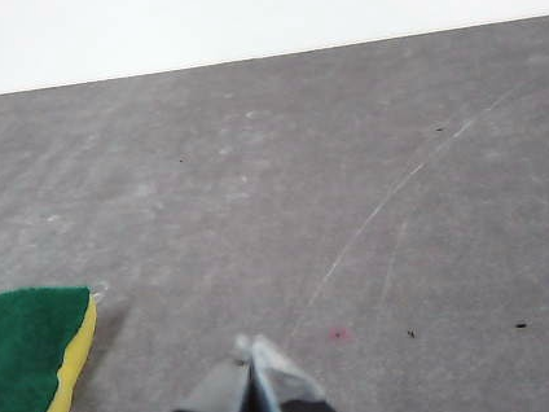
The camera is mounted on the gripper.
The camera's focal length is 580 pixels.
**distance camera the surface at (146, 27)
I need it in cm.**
Around 75.2 centimetres.

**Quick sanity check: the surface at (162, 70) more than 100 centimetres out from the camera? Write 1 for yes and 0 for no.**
0

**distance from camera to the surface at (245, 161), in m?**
About 0.505 metres.

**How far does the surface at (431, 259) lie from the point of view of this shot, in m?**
The camera is 0.349 metres from the surface at (431, 259).

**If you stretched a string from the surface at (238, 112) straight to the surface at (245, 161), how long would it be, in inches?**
The distance is about 4.7 inches.

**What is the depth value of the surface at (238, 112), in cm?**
About 60.8 centimetres from the camera.

